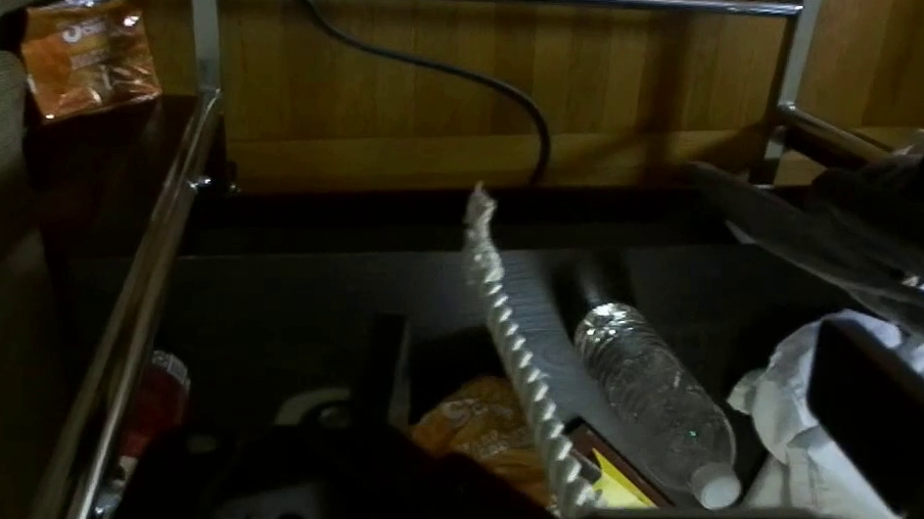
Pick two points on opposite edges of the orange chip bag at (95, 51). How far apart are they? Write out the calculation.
Physical size ~ 12.8 cm
Edges: (26, 68), (146, 39)
Apparent size = sqrt((146 - 26)**2 + (68 - 39)**2) = 123 px
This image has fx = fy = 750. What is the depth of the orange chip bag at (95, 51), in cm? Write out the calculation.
Depth = focal length * physical size / apparent size = 750 * 12.8 / 123 = 78.0 cm
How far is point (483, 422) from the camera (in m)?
0.568
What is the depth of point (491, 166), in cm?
101.4
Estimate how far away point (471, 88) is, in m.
0.963
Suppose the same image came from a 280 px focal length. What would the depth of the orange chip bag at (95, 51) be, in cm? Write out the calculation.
Depth = focal length * physical size / apparent size = 280 * 12.8 / 123 = 29.1 cm
